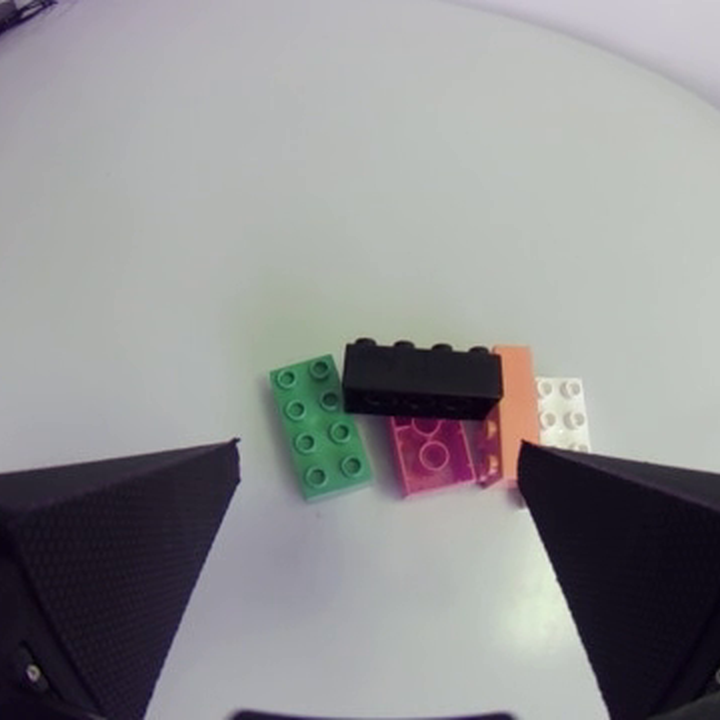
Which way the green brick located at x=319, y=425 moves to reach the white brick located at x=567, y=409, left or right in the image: right.
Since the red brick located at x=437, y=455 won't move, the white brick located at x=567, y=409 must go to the left in the image to meet it.
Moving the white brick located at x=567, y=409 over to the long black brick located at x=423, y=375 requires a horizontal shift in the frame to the left.
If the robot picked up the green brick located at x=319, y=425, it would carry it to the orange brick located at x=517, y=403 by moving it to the right in the frame.
